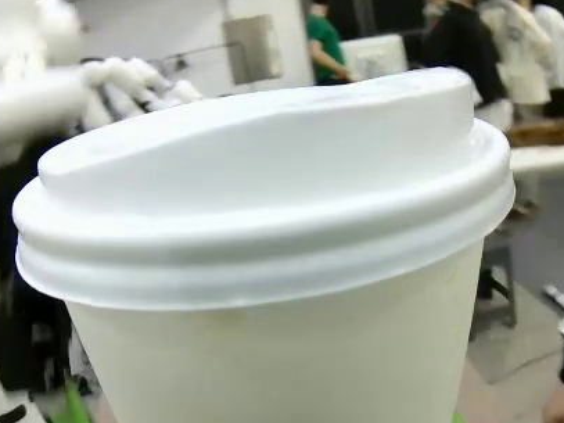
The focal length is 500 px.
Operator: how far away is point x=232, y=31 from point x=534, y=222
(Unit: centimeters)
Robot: 418.7 centimeters
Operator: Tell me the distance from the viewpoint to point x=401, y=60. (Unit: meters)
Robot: 4.814 meters
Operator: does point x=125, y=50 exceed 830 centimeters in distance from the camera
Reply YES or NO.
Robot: NO
